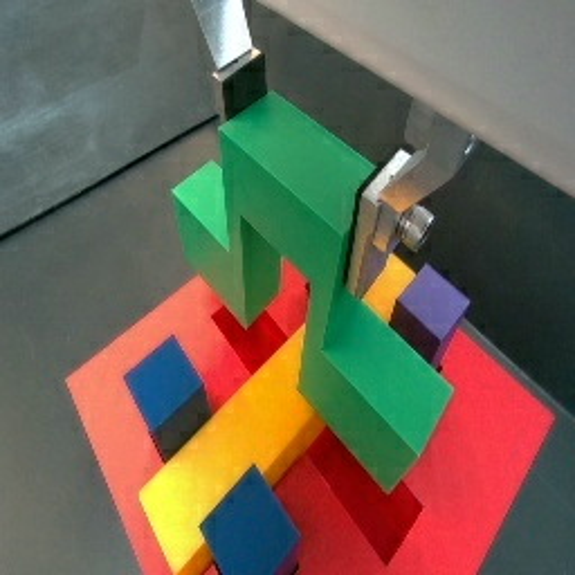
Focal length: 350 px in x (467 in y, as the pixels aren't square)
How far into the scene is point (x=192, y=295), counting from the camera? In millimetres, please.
271 mm
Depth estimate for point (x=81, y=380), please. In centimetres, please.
23.6 cm
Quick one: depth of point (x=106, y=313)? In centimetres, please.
32.9 cm
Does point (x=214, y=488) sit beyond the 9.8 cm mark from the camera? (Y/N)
Y
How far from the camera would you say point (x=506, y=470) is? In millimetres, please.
207 mm
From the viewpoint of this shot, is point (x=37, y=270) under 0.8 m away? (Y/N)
Y
